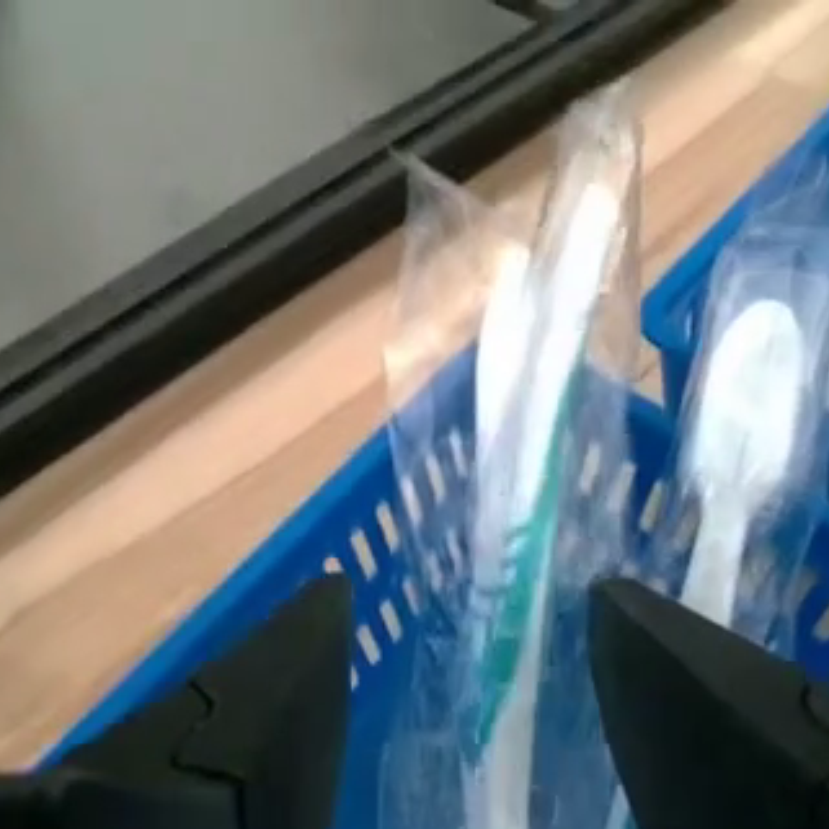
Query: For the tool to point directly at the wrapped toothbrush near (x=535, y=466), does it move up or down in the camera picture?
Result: up
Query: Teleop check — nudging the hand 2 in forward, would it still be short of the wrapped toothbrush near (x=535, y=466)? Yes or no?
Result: no
